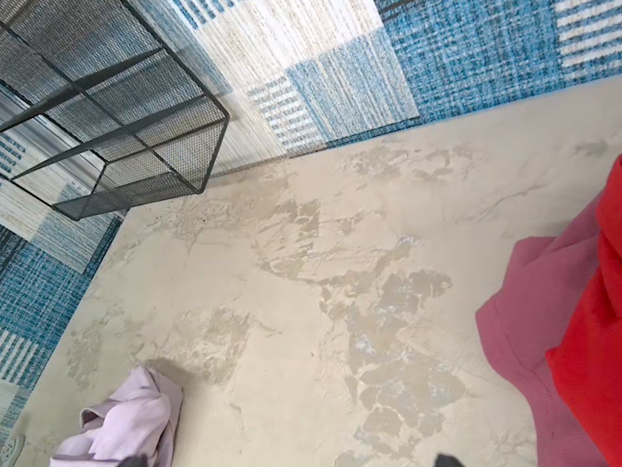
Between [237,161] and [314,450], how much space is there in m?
0.435

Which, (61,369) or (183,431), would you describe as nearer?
(183,431)

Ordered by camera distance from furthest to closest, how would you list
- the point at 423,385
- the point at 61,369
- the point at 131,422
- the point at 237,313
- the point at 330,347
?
the point at 61,369 → the point at 237,313 → the point at 131,422 → the point at 330,347 → the point at 423,385

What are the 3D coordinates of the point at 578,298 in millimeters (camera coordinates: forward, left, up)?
(241, -151, -35)

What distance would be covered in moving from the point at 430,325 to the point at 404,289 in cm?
4.2

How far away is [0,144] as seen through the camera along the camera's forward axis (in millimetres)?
688

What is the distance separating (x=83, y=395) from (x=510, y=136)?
60.0 centimetres

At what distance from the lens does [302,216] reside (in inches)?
19.55

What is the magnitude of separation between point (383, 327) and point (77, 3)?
0.495m

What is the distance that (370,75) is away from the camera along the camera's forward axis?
0.472 metres

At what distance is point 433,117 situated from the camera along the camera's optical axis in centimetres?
49.1

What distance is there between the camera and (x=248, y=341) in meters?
0.433

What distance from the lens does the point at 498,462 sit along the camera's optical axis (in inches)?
10.41

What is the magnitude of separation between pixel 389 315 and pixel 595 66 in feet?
0.954

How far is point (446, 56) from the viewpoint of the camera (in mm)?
433

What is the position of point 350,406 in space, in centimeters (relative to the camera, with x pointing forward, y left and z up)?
(33.5, -3.2, -13.4)

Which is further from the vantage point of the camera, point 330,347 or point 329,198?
point 329,198

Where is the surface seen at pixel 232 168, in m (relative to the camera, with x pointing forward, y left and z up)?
(0.667, 0.130, 0.097)

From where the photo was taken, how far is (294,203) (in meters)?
0.517

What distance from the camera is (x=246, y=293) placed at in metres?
0.476

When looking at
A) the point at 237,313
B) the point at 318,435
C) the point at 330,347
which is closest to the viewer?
the point at 318,435

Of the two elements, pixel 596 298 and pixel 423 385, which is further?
pixel 423 385

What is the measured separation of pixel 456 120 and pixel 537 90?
0.081 metres
